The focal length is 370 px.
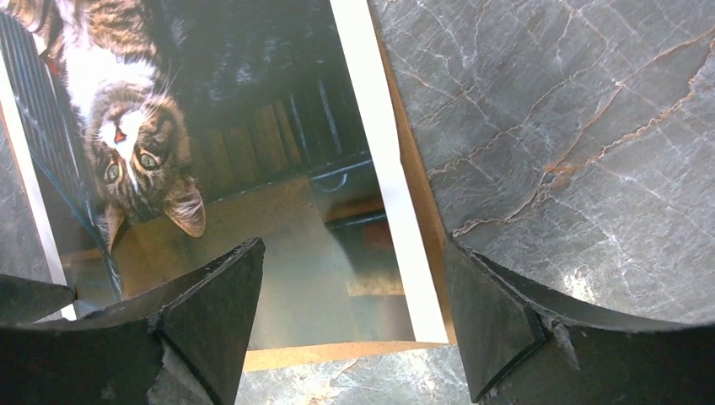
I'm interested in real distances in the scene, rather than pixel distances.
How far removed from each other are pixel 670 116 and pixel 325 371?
0.600 ft

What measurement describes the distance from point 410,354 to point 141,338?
0.132m

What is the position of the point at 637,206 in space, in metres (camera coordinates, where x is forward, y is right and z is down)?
(0.130, 0.101, 0.001)

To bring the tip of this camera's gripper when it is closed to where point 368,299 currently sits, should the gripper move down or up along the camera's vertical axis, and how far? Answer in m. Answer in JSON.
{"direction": "down", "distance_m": 0.029}

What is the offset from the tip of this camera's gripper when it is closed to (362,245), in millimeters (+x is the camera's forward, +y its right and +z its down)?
(23, 5, 3)

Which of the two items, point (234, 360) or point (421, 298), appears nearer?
point (234, 360)

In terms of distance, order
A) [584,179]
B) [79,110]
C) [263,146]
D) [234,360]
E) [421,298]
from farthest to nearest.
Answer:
[79,110], [263,146], [421,298], [584,179], [234,360]

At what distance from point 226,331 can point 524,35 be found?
14.7cm

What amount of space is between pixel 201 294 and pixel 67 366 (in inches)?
1.53

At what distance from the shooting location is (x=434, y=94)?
15.3 cm

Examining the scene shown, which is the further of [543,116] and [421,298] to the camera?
[421,298]

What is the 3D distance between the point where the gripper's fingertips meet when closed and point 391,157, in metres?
0.043

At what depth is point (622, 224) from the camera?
13.2 cm

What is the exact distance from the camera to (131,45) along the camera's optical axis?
8.66 inches

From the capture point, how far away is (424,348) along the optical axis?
0.548 feet

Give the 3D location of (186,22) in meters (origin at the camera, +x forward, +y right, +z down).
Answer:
(0.201, -0.094, -0.101)

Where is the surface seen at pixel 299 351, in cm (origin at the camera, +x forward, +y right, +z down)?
(19.4, -3.0, 7.9)

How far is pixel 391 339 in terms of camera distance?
6.79 inches

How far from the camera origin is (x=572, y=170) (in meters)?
0.136

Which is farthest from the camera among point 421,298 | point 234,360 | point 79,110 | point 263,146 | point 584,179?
point 79,110

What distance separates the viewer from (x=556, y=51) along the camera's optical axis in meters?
0.134

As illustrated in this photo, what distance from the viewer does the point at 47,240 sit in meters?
0.281

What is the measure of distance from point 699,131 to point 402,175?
10.3 cm

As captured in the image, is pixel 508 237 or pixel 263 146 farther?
pixel 263 146

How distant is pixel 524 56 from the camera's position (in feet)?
0.453

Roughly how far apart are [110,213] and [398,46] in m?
0.218

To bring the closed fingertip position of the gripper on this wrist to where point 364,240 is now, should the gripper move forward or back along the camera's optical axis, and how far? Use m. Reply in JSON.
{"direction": "forward", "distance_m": 0.022}
